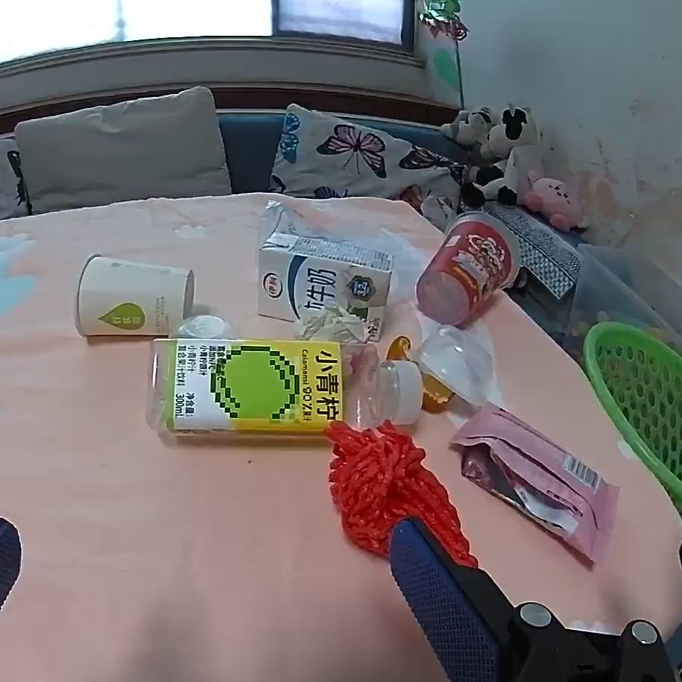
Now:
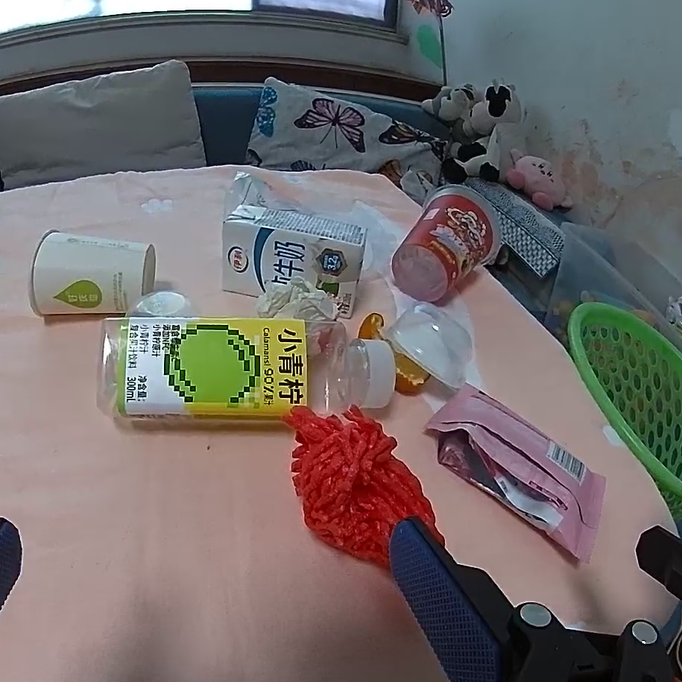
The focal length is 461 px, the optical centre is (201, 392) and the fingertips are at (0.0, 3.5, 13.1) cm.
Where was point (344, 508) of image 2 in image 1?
[379, 512]
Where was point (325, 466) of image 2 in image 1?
[362, 475]
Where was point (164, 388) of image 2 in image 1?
[210, 405]
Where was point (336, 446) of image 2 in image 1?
[372, 456]
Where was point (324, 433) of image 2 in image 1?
[360, 445]
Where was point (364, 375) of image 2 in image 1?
[395, 393]
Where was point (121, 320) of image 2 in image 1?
[169, 341]
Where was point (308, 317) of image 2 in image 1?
[342, 340]
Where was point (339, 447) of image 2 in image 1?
[375, 457]
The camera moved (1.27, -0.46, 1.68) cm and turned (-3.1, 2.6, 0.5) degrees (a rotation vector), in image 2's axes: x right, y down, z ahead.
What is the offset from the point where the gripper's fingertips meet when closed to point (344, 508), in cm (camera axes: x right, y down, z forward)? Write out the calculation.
Same point in image 1: (379, 512)
Lens distortion: too large to triangulate
Depth by eye ≈ 18.7 cm
Right of the camera ≈ 6.1 cm
Down from the camera ≈ 5.0 cm
From the fingertips = (right, down, depth) − fingertips = (6.1, 5.0, 18.7) − (0.0, 3.5, 13.1) = (6.1, 1.5, 5.6) cm
Between the fingers? no
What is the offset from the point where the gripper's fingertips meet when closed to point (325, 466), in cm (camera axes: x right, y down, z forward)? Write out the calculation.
Same point in image 1: (362, 475)
Lens distortion: too large to triangulate
Depth by eye ≈ 18.9 cm
Right of the camera ≈ 5.2 cm
Down from the camera ≈ 3.2 cm
From the fingertips = (right, down, depth) − fingertips = (5.2, 3.2, 18.9) − (0.0, 3.5, 13.1) = (5.2, -0.3, 5.8) cm
Between the fingers? no
